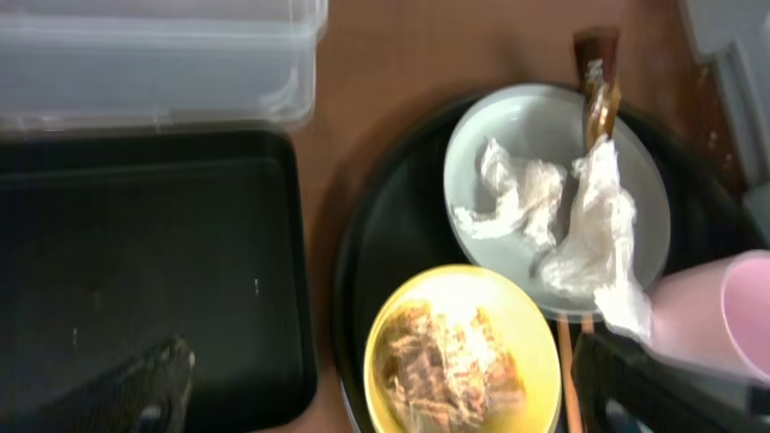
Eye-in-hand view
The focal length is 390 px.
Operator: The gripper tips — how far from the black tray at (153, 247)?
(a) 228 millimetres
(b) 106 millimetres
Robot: (a) 228 millimetres
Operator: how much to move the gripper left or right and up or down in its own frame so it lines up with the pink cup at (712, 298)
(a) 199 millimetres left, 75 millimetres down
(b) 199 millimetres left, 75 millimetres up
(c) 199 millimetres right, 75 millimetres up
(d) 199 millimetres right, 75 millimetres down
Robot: (d) 199 millimetres right, 75 millimetres down
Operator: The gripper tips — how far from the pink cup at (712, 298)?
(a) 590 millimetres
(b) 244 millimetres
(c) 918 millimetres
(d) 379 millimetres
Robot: (b) 244 millimetres
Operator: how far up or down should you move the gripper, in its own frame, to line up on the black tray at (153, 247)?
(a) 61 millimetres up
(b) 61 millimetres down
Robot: (b) 61 millimetres down
